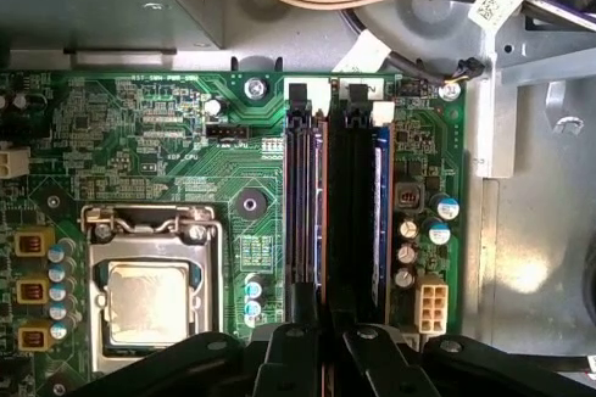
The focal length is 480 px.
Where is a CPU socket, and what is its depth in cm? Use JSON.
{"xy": [154, 253], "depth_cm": 18.0}
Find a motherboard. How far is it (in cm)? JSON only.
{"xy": [92, 219], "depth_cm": 18.0}
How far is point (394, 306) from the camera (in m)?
0.175
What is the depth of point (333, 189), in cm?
16.3
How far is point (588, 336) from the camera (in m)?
0.202
